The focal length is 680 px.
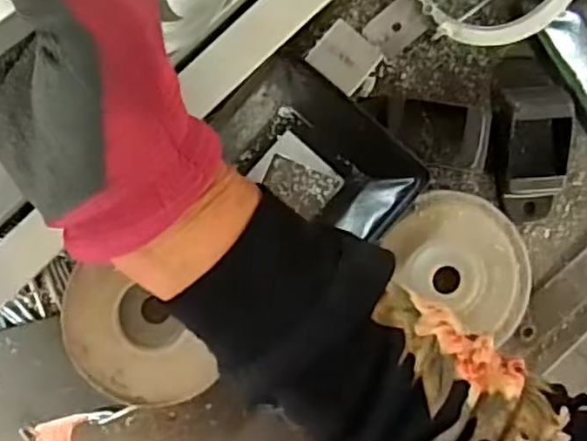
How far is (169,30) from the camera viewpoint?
326 mm

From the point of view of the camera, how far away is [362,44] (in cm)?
36.9

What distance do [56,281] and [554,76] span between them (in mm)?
311

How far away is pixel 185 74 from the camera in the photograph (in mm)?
353

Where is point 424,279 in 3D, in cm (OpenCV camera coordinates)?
(7.2, 3.2, 38.6)

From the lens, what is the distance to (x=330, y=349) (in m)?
0.25

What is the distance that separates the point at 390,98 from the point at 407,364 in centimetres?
17.7

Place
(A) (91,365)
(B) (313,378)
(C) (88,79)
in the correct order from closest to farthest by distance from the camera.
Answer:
(C) (88,79)
(B) (313,378)
(A) (91,365)

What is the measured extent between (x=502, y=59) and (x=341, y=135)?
0.10 metres

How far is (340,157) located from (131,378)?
0.17 m

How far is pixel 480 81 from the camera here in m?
0.40

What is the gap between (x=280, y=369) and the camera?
25.0 centimetres

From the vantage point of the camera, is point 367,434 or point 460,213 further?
point 460,213

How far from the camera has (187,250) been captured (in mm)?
235

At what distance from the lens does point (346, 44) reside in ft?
1.20

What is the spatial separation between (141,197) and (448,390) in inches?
5.40

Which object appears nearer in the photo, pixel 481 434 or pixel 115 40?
pixel 115 40

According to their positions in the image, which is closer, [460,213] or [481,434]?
[481,434]

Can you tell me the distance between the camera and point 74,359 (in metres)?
0.37

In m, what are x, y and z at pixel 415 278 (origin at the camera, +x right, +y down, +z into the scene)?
(0.067, 0.032, 0.386)

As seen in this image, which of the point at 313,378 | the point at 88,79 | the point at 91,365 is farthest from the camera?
the point at 91,365

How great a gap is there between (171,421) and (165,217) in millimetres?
221

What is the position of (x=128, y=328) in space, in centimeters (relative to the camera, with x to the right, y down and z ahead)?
(-9.1, 5.9, 37.3)
